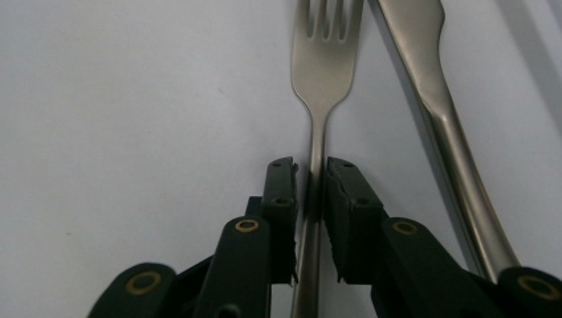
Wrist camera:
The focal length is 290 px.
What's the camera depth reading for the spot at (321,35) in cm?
About 10.1 centimetres.
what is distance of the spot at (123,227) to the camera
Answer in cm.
About 10.8 centimetres.
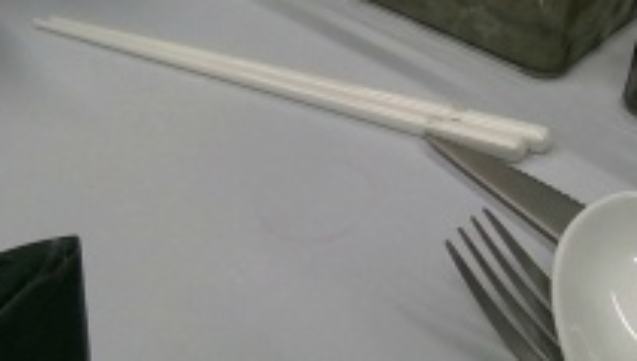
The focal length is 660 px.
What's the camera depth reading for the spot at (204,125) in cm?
About 25.5 centimetres.
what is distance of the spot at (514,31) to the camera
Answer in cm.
About 24.7 centimetres.
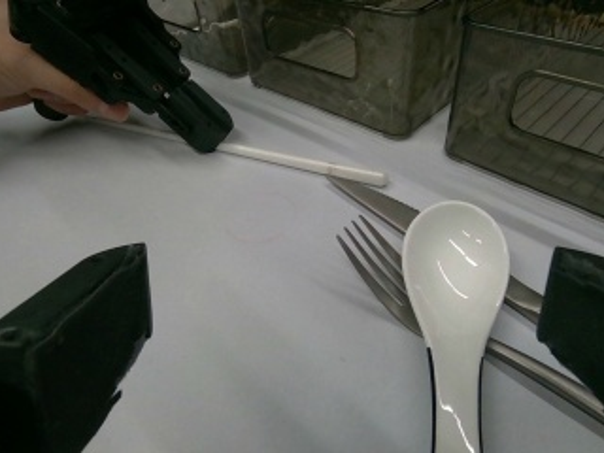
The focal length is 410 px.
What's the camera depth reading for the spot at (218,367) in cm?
About 16.5 centimetres.
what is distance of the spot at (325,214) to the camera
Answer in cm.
About 21.7 centimetres.
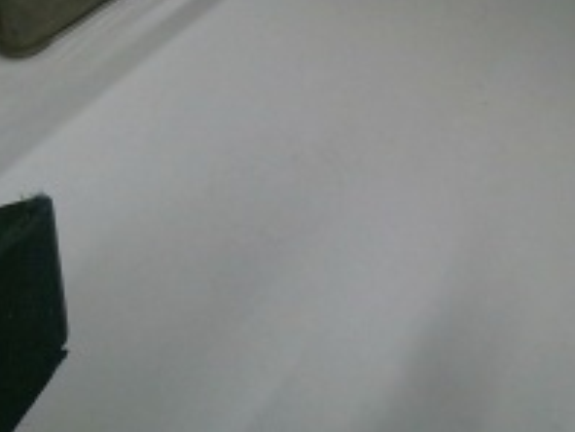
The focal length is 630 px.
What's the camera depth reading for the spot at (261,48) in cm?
About 22.5 centimetres.
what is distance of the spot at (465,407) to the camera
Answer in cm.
About 14.9 centimetres.
